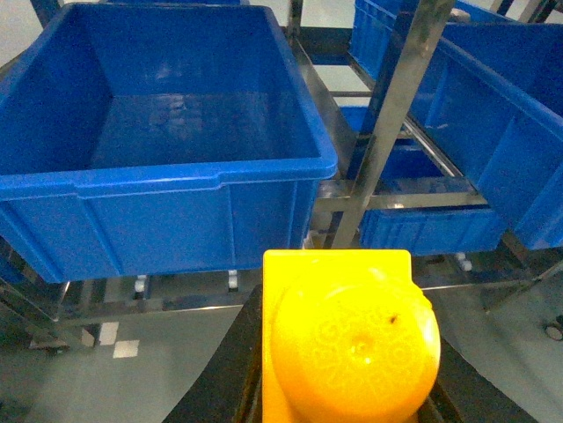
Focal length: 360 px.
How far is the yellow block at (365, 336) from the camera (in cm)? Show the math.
Actual size ≈ 3.3 cm
Edges: (262, 336), (439, 336)
Size in the image = 439 − 262 = 177 px
Distance = focal length × actual size ÷ size in the image = 360 × 3.3 ÷ 177 = 6.7 cm
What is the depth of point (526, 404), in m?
1.036
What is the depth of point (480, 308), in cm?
124.0
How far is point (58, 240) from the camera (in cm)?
35.9
